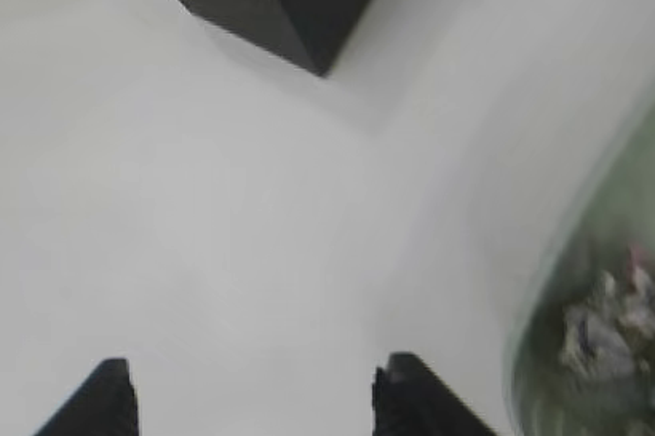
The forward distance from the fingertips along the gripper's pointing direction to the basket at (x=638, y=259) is 0.140 m.
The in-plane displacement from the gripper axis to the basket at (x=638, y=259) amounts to 0.137 m to the right and 0.055 m down.
